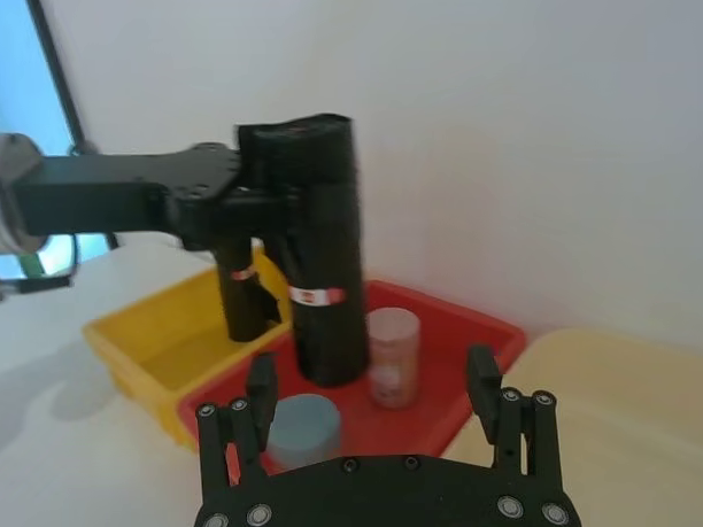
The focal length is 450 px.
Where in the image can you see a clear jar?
[393, 355]

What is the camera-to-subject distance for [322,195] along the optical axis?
21.5cm

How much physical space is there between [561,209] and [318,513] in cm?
33.6

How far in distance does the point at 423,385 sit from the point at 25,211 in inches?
13.63

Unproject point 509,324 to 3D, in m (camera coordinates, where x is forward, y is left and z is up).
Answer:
(0.407, -0.143, -0.055)

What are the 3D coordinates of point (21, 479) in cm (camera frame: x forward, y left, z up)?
(38.2, 28.1, -18.4)

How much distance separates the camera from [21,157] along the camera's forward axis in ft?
0.719

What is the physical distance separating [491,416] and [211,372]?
0.913 feet

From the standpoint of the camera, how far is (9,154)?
0.699ft

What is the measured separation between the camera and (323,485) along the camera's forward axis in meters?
0.108

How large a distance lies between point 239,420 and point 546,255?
1.075 ft

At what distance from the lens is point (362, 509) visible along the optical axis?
10.2cm

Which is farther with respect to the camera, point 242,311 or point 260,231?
point 242,311

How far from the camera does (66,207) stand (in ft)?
0.685

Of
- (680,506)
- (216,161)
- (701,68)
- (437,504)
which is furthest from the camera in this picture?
(680,506)

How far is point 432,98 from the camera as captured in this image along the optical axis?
0.399 meters

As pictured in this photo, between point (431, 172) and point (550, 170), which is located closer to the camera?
point (550, 170)

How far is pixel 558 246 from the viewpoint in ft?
1.251
